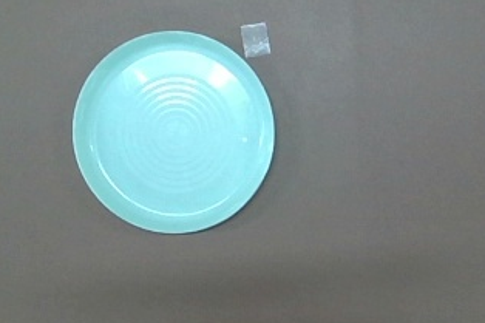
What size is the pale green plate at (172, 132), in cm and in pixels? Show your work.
Actual size ≈ 18.6 cm
Edge pixels: (174, 31), (174, 234)
Apparent size = 234 - 31 = 203 px
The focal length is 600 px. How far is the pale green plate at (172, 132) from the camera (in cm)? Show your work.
Depth = focal length · actual size / apparent size = 600 · 18.6 / 203 = 55.0 cm
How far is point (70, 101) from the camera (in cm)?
55.4
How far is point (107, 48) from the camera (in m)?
0.550
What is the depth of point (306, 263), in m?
0.567
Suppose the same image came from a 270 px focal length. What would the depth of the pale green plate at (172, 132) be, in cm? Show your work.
Depth = focal length · actual size / apparent size = 270 · 18.6 / 203 = 24.7 cm
